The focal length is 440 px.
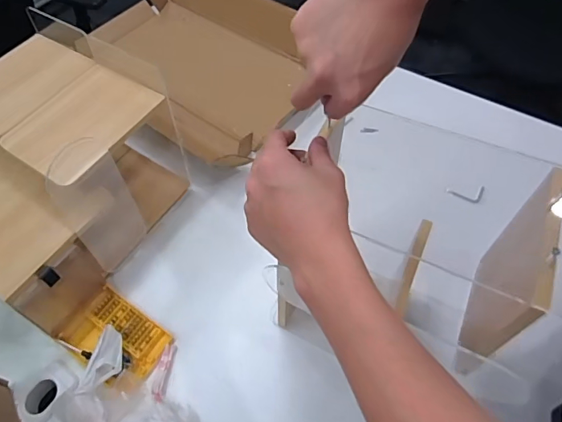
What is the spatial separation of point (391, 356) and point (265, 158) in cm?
17.9

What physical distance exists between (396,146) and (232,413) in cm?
58.0

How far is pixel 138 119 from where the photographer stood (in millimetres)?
617

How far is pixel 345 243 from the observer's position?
34.9cm

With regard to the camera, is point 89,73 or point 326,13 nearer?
point 326,13

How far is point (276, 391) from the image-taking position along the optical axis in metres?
0.685

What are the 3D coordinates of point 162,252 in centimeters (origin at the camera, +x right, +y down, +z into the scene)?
(-20.9, 7.3, 76.1)

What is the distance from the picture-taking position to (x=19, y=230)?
2.010 feet

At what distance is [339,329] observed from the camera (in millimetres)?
321

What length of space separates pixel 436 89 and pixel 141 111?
0.656 m

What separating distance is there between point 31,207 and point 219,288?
1.066 feet

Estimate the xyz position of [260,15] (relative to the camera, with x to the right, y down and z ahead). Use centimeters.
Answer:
(-5.0, -47.8, 103.7)

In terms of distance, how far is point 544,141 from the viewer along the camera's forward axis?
0.883 metres

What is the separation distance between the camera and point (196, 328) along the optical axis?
0.719 metres

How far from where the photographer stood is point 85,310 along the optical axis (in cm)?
70.4

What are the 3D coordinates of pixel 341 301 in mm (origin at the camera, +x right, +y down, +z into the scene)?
(42, 64, 324)

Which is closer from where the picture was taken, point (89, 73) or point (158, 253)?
point (89, 73)

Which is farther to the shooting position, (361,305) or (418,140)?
(418,140)

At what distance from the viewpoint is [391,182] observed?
86.3 centimetres

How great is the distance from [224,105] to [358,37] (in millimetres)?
874

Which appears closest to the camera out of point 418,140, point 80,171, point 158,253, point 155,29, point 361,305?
point 361,305

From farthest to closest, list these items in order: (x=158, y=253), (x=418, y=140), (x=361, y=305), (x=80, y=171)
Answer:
(x=418, y=140)
(x=158, y=253)
(x=80, y=171)
(x=361, y=305)

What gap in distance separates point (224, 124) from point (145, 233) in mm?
475
